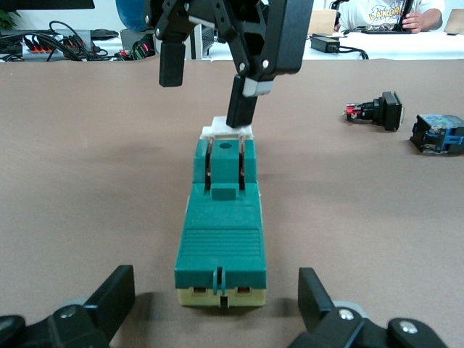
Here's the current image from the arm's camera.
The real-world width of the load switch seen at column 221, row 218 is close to 4.2 cm.
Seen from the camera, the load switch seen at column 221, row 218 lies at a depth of 15.5 cm.
